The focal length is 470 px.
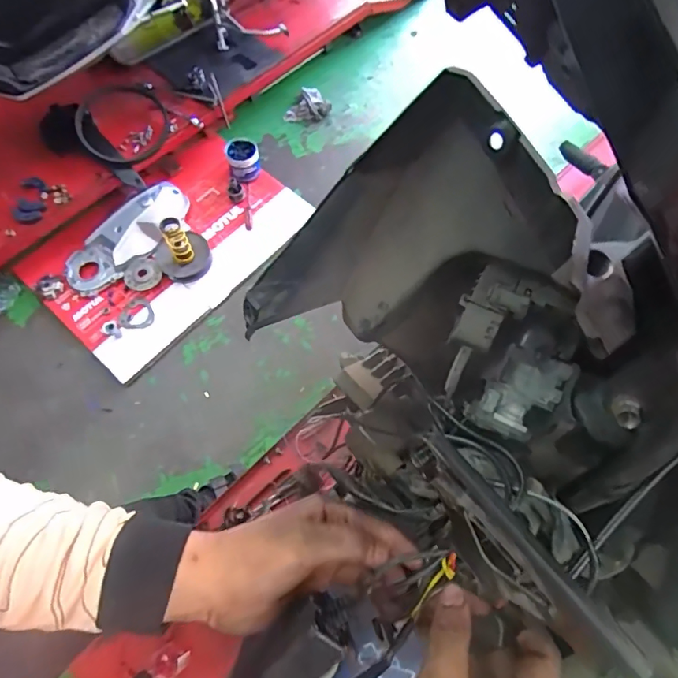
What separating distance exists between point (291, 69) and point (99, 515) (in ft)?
5.940

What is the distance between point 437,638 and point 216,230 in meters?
1.423

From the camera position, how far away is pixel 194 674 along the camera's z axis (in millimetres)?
925

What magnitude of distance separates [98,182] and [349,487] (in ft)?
4.554

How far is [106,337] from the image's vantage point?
134.4cm

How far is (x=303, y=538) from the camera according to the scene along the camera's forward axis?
0.965ft

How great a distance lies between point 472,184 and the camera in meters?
0.306

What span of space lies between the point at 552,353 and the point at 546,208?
0.095 metres

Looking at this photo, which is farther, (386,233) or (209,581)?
(386,233)

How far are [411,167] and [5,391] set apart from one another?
1449 mm

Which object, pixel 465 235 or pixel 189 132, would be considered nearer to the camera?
pixel 465 235

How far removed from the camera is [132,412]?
1293mm

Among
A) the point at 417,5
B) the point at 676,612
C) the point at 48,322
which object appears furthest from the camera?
the point at 417,5

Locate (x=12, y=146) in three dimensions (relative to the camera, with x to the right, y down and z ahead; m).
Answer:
(-0.909, -0.536, 1.312)

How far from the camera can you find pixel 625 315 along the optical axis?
0.733 ft

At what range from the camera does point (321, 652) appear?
280 millimetres

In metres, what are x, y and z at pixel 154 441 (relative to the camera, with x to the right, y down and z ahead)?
(-0.498, 0.277, 1.270)

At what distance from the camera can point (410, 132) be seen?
0.975 ft

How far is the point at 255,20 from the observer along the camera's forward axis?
5.931ft

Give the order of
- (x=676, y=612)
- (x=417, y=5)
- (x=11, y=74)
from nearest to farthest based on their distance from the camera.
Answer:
(x=676, y=612) → (x=11, y=74) → (x=417, y=5)

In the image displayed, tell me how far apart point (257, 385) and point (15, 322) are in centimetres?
73.4

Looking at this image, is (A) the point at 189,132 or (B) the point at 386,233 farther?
(A) the point at 189,132

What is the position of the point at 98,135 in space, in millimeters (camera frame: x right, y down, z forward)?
(-717, -605, 1405)
